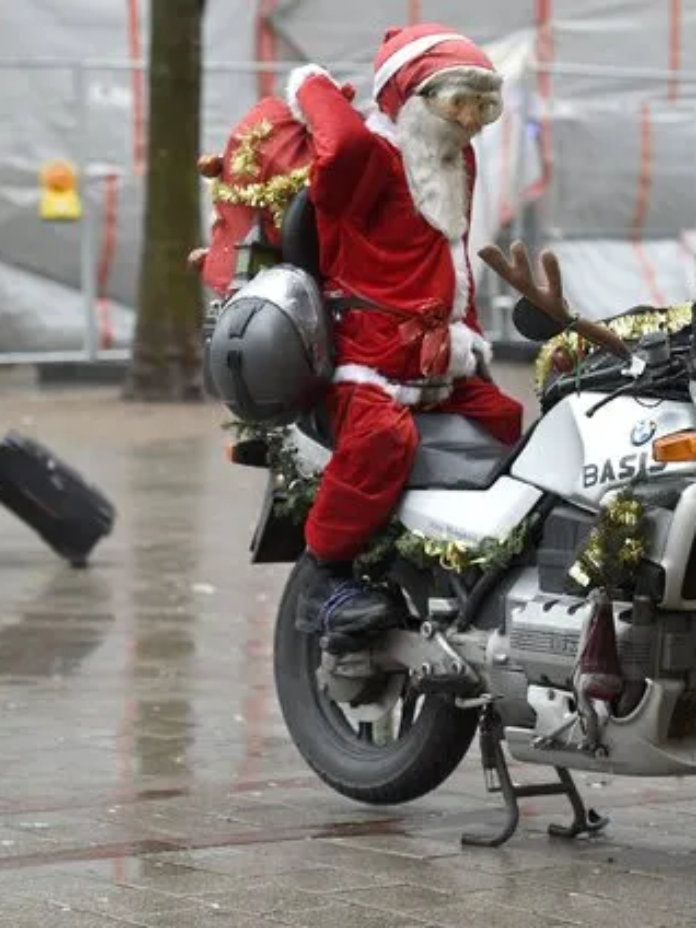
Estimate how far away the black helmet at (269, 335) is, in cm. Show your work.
Edges: (274, 265), (274, 426)
Actual size ≈ 37.7 cm
Size in pixels = 426 - 265 = 161 px
Focal length ≈ 3190 px
Depth = focal length · actual size / size in pixels = 3190 · 37.7 / 161 = 747.0 cm
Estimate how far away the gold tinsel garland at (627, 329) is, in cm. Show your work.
Edges: (534, 378), (691, 305)
Actual size ≈ 38.7 cm
Size in pixels = √((691 - 534)² + (378 - 305)²) = 173 px
Depth = focal length · actual size / size in pixels = 3190 · 38.7 / 173 = 713.6 cm
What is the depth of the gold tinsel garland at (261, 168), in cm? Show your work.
Edges: (267, 108), (268, 226)
Actual size ≈ 28.5 cm
Size in pixels = √((268 - 267)² + (226 - 108)²) = 118 px
Depth = focal length · actual size / size in pixels = 3190 · 28.5 / 118 = 770.5 cm
